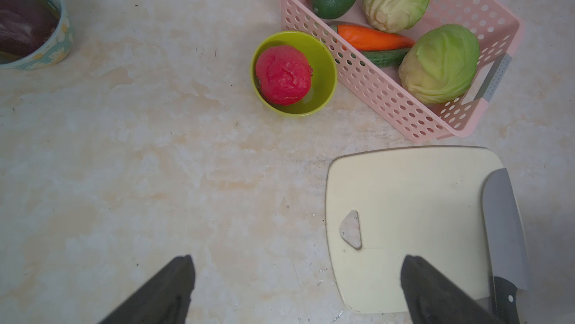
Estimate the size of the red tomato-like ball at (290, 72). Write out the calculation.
Actual size ≈ 6.5 cm
Edge pixels: (259, 81), (310, 68)
Size in pixels = sqrt((310 - 259)^2 + (81 - 68)^2) = 53 px
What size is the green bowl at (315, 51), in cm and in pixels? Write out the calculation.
Actual size ≈ 11.0 cm
Edge pixels: (250, 73), (336, 73)
Size in pixels = 336 - 250 = 86 px
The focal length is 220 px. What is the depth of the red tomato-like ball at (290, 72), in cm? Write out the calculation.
Distance from the camera = focal length * actual size / size in pixels = 220 * 6.5 / 53 = 27.0 cm
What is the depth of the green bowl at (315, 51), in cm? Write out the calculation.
Distance from the camera = focal length * actual size / size in pixels = 220 * 11.0 / 86 = 28.1 cm
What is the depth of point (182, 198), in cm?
28.0
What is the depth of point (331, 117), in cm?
32.8
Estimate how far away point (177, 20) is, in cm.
33.4
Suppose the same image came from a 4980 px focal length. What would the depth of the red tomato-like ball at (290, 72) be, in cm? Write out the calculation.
Distance from the camera = focal length * actual size / size in pixels = 4980 * 6.5 / 53 = 610.8 cm
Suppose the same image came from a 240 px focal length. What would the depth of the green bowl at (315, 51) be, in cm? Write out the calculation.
Distance from the camera = focal length * actual size / size in pixels = 240 * 11.0 / 86 = 30.7 cm
